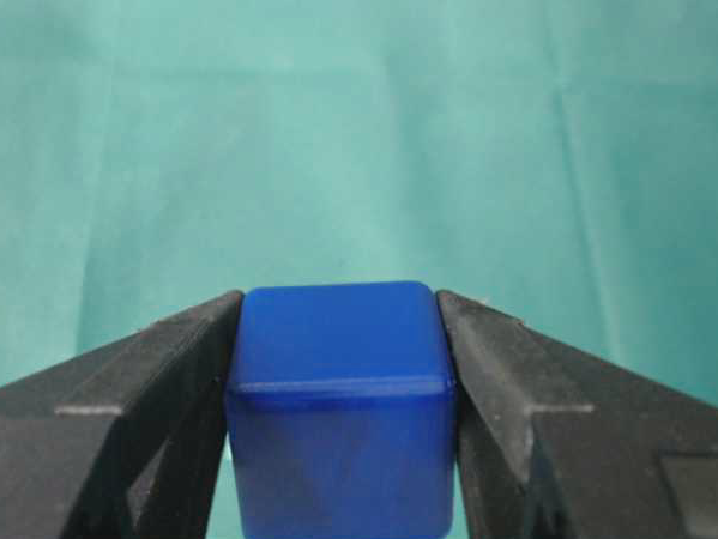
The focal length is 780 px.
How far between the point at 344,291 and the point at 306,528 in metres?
0.04

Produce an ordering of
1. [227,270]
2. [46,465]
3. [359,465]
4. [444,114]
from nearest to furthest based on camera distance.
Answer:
[46,465] → [359,465] → [227,270] → [444,114]

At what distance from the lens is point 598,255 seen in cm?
39.2

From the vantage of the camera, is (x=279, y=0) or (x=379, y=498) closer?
(x=379, y=498)

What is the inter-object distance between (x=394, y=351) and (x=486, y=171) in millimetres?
287

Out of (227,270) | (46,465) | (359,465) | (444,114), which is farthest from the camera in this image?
(444,114)

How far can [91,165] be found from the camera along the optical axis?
1.235 ft

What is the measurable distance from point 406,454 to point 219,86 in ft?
1.03

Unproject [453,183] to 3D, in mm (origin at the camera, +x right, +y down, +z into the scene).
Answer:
(48, -44, 399)

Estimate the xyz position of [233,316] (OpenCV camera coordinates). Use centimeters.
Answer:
(-2.2, 0.8, 13.9)

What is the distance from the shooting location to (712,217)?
0.41 m

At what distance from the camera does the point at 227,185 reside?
0.38 meters

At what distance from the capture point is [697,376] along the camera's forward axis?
0.37 meters

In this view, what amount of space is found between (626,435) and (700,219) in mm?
357

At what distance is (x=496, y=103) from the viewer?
421 mm

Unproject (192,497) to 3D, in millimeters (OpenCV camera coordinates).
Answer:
(-26, 35, 120)

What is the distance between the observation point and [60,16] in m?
0.41

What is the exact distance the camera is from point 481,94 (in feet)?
1.39

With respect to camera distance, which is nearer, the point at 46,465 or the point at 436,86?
the point at 46,465

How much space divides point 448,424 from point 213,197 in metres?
0.27

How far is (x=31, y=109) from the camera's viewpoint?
1.263 feet

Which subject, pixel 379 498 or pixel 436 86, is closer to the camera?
pixel 379 498
